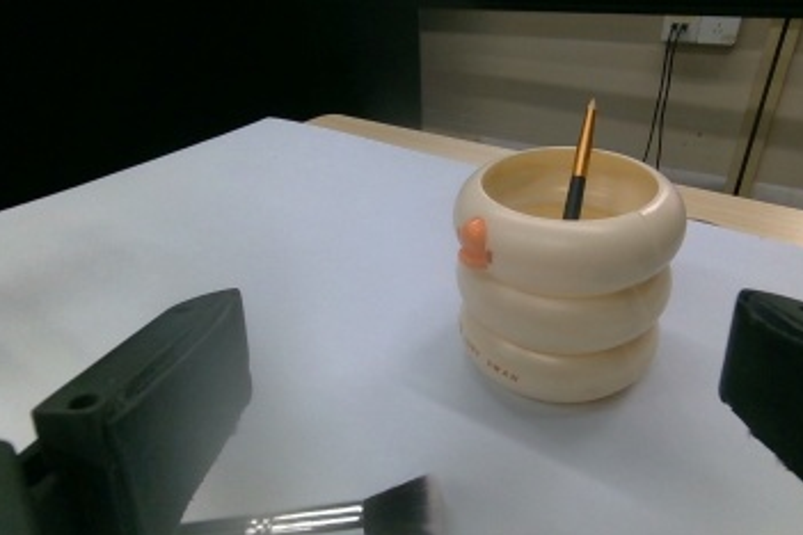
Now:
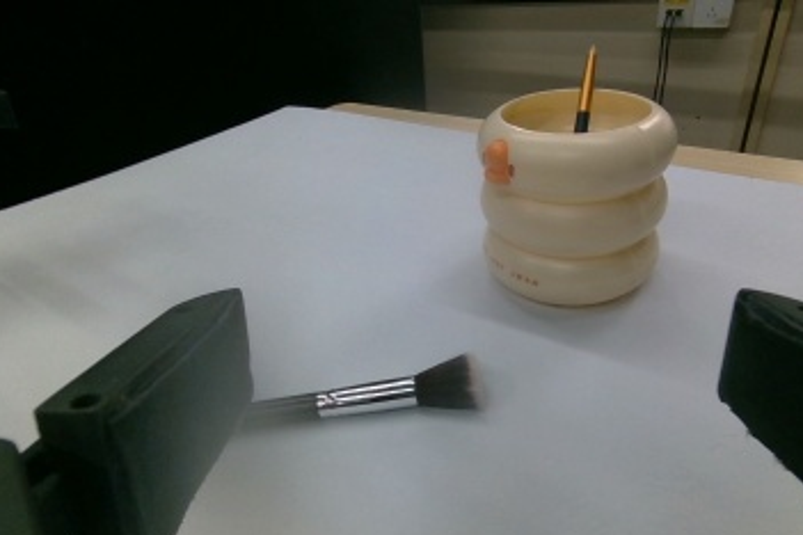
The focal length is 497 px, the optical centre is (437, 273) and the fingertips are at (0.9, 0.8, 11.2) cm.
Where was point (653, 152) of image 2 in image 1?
[657, 242]
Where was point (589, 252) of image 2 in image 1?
[577, 349]
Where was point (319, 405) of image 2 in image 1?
[248, 534]
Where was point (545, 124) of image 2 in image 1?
[534, 185]
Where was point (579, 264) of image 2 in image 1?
[566, 360]
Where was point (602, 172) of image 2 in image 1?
[596, 265]
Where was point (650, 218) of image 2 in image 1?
[651, 311]
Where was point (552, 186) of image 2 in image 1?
[536, 277]
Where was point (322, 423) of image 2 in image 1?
out of view
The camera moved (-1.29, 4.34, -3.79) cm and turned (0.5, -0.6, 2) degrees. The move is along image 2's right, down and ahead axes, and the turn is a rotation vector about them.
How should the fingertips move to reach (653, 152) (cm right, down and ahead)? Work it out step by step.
Same point in image 1: (657, 242)
Lens distortion: small
Without the rotation = (657, 242) rotated by (-0.5, 0.6, -2) degrees = (662, 238)
Shift in y = 238 - 152 = 86 px
Pixels from centre = 238 - 273 = -35 px
Depth = (focal length · move down - pixels from centre · move ahead) / shift = (497 · 4.34 - (-35) · (-3.79)) / 86 = (2156.98 - 132.65) / 86 = 2024.33 / 86 = 23.5 cm
Right of the camera = (x - centre x) · depth / focal length = (653 - 437) · 23.5 / 497 = 10.2 cm
Down from the camera = (y - centre y) · depth / focal length = (152 - 273) · 23.5 / 497 = -5.7 cm
From the fingertips = (right, down, depth) - fingertips = (10.2, -5.7, 23.5) - (0.9, 0.8, 11.2) = (9.3, -6.5, 12.3) cm
Between the fingers? no
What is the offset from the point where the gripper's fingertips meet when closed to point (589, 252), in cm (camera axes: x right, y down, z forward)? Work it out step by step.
Same point in image 1: (577, 349)
Lens distortion: small
Without the rotation = (577, 349) rotated by (-0.5, 0.6, -2) degrees = (585, 349)
Shift in y = 349 - 252 = 97 px
Pixels from centre = 349 - 273 = 76 px
Depth = (focal length · move down - pixels from centre · move ahead) / shift = (497 · 4.34 - 76 · (-3.79)) / 97 = (2156.98 - (-288.04)) / 97 = 2445.02 / 97 = 25.2 cm
Right of the camera = (x - centre x) · depth / focal length = (589 - 437) · 25.2 / 497 = 7.7 cm
Down from the camera = (y - centre y) · depth / focal length = (252 - 273) · 25.2 / 497 = -1.1 cm
From the fingertips = (right, down, depth) - fingertips = (7.7, -1.1, 25.2) - (0.9, 0.8, 11.2) = (6.8, -1.9, 14.0) cm
Between the fingers? no
